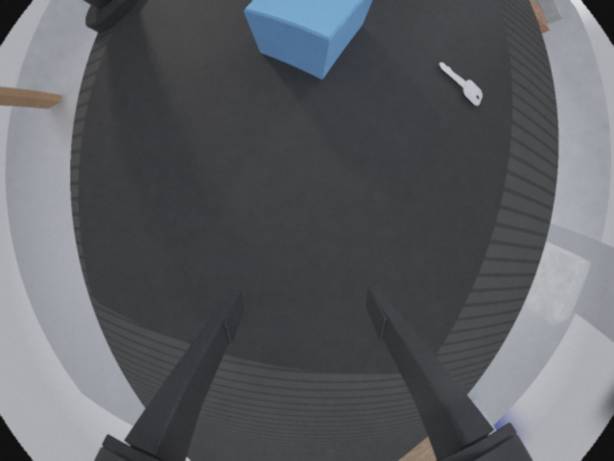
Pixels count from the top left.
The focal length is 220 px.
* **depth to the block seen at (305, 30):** 0.075 metres
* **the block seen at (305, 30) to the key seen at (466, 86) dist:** 0.138 metres
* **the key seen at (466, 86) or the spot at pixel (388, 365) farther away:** the spot at pixel (388, 365)
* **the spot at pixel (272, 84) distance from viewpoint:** 0.127 metres
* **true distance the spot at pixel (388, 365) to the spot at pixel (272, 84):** 0.269 metres
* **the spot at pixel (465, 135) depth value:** 0.134 metres
